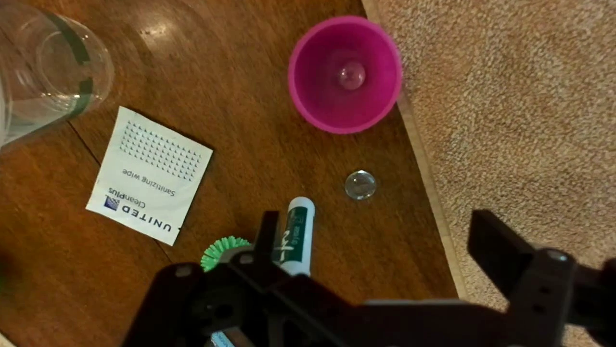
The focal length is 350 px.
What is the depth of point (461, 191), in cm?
23.7
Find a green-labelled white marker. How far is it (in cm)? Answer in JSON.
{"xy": [298, 233], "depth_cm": 19.6}
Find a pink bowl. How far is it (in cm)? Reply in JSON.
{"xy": [317, 84], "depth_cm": 20.7}
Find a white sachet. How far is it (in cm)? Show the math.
Location: (149, 179)
Endpoints: (103, 157), (194, 197)
Size in the image = √((194 - 103)² + (197 - 157)²) = 99 px
True size ≈ 6.5 cm
Depth = focal length · true size / size in the image = 350 · 6.5 / 99 = 23.0 cm
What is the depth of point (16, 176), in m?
0.245
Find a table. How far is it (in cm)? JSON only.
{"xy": [255, 121], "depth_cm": 22.6}
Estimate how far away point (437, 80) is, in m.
0.212
